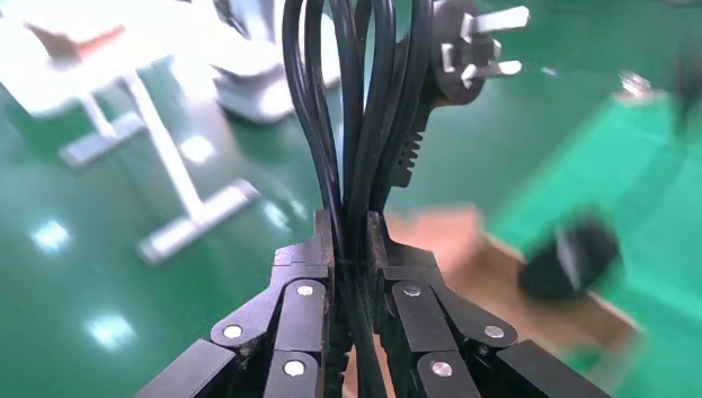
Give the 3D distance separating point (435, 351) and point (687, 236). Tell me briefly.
~0.58 metres

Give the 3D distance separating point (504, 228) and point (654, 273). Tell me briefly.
~0.16 metres

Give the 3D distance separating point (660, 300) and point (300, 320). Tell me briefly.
~0.52 metres

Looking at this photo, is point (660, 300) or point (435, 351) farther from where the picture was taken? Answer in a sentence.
That's point (660, 300).

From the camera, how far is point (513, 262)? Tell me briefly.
About 0.55 metres.

